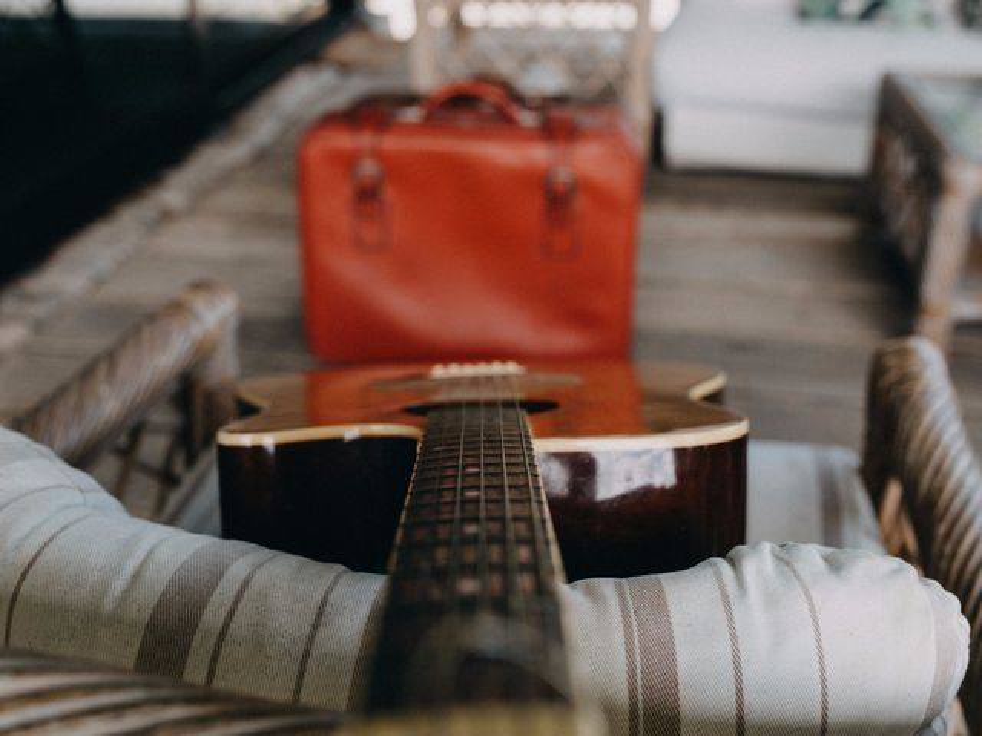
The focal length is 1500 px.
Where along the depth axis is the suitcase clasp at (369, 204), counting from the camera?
approximately 204cm
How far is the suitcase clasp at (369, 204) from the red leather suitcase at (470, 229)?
approximately 14cm
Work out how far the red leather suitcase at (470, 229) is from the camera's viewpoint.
approximately 206cm
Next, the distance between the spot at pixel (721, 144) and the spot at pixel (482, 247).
approximately 101cm
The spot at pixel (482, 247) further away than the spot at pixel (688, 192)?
no
